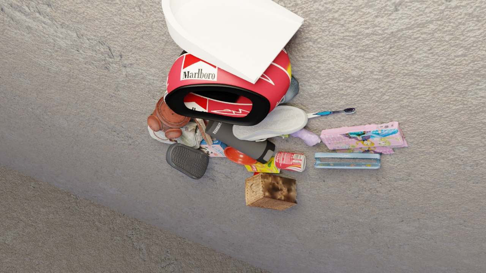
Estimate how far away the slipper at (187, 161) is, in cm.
130.9
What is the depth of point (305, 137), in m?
1.096
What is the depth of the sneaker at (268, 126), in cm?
108.2
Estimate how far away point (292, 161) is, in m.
1.222
